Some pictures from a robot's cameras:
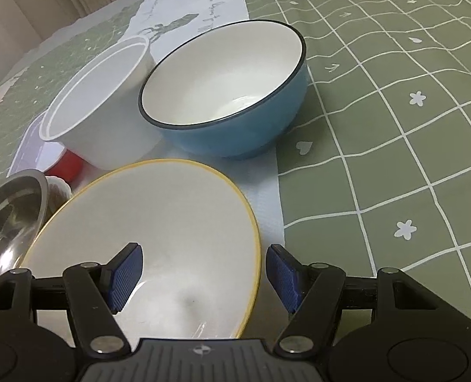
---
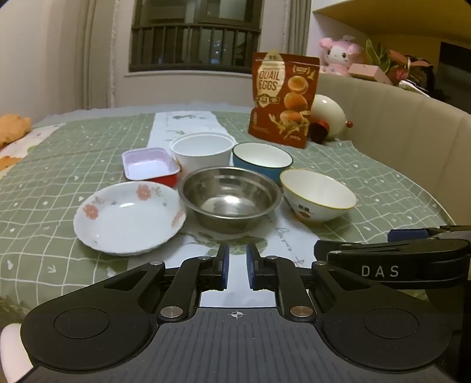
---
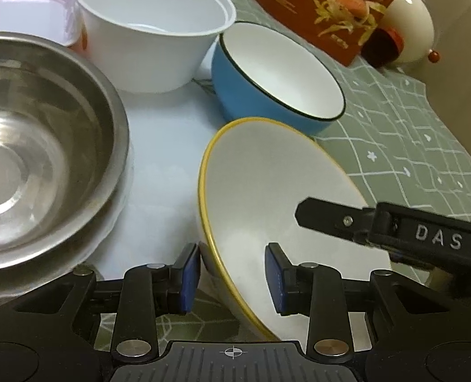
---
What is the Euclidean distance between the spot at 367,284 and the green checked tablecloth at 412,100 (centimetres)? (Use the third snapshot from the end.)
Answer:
approximately 18.7 cm
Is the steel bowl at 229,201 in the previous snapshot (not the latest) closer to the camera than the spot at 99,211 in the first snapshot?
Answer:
nope
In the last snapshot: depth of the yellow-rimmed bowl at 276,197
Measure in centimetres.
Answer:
approximately 21.2 cm
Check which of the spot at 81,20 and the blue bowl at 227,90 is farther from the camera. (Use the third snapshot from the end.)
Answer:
the spot at 81,20
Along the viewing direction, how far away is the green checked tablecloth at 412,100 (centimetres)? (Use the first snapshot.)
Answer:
approximately 21.4 cm
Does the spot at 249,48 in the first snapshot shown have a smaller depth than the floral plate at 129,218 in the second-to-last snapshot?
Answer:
yep
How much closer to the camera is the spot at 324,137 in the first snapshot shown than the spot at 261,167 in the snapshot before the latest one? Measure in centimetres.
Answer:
19.5 cm
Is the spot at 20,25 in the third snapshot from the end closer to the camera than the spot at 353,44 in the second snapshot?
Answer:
nope
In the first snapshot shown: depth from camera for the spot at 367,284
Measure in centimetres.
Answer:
approximately 8.8 cm
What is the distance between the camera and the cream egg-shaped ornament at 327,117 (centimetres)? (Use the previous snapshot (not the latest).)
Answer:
approximately 80.7 cm
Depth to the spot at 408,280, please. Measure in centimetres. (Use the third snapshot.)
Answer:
approximately 8.8 cm
